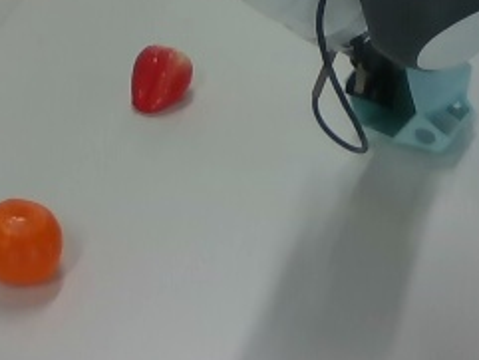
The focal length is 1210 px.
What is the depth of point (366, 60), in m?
1.057
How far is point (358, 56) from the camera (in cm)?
103.8
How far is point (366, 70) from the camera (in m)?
1.067
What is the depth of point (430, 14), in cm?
81.1
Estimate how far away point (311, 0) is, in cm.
89.3
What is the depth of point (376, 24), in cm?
85.0
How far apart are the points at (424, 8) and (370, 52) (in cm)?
21.8
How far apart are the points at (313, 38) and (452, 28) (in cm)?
17.1
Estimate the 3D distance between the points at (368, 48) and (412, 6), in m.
0.204
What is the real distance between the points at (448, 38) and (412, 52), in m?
0.028
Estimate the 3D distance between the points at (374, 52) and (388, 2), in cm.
20.2
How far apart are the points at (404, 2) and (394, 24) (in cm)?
1.7
